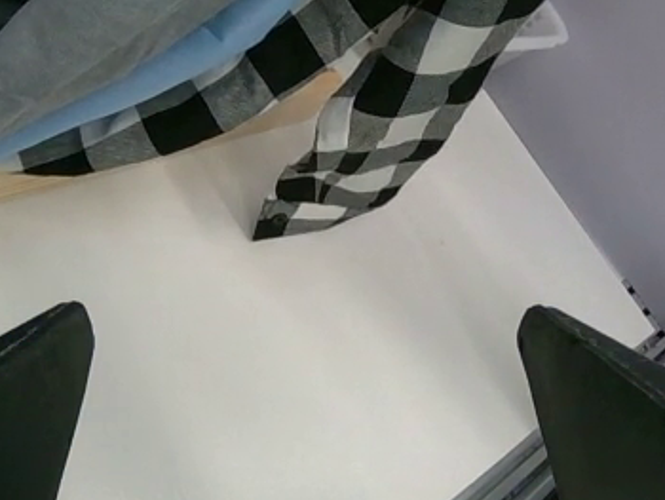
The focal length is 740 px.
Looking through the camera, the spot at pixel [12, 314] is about 45.1 centimetres away.
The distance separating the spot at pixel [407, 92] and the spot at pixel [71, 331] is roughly 34.7 centimetres.
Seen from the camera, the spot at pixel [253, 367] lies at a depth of 52.9 centimetres.
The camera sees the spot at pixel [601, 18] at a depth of 87.7 centimetres.
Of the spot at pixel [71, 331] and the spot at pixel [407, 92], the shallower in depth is the spot at pixel [71, 331].
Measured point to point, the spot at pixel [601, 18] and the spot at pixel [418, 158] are 47.9 centimetres apart.
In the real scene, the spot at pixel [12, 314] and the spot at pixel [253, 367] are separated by 16.6 centimetres, point to point.
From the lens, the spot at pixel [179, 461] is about 46.6 centimetres away.
